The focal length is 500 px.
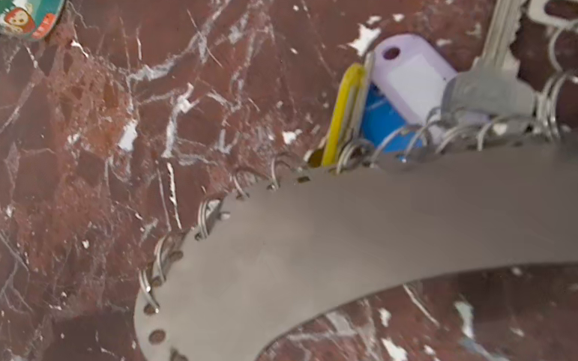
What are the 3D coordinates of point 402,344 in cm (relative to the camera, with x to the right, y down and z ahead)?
(3.6, 5.3, 20.6)

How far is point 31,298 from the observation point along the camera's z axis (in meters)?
0.364

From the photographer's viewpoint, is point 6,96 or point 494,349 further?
point 6,96

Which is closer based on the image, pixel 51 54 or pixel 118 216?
pixel 118 216

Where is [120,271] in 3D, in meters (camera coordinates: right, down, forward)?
(-0.103, 0.052, 0.301)

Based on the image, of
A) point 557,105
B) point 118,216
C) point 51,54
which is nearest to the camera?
point 557,105

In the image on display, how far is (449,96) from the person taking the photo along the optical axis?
0.613 feet

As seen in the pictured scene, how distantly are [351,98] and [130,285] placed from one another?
0.564 ft

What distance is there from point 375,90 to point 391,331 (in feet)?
0.272

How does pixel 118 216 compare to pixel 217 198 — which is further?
pixel 118 216

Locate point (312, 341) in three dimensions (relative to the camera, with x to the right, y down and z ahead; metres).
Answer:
(0.006, 0.061, 0.227)

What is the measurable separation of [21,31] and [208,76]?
0.194 metres

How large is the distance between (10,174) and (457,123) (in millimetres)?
361

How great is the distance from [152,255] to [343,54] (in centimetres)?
14.8

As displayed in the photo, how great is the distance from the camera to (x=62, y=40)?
1.170ft

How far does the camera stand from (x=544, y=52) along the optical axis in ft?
0.596

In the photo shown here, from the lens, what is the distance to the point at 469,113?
185 mm

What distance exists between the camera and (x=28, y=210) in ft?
1.233

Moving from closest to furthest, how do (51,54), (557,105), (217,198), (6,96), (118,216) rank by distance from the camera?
(557,105) → (217,198) → (118,216) → (51,54) → (6,96)

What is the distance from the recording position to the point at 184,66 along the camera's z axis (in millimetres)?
275

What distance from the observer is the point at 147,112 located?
293 mm

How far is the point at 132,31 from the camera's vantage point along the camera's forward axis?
30.5 cm
